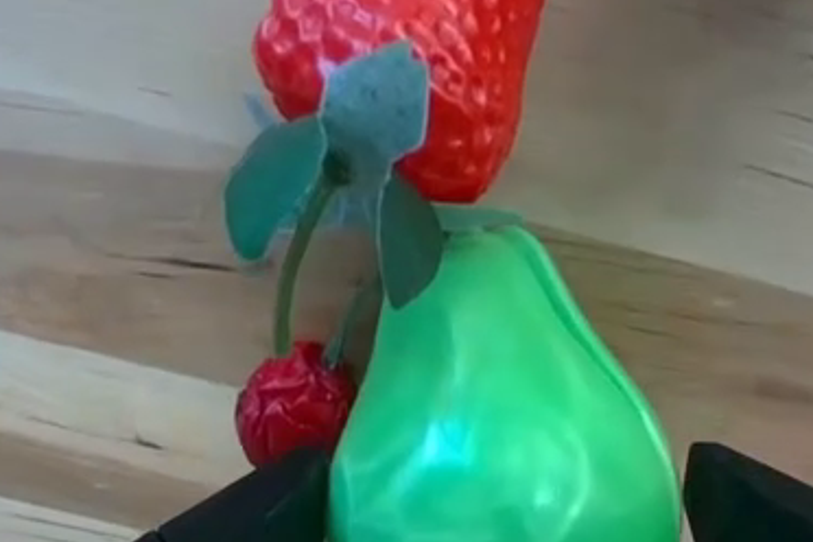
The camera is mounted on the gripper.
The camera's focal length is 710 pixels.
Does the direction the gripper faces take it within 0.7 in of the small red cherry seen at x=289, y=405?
nope
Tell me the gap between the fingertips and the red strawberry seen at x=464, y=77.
61 mm
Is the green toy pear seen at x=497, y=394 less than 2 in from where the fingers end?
yep
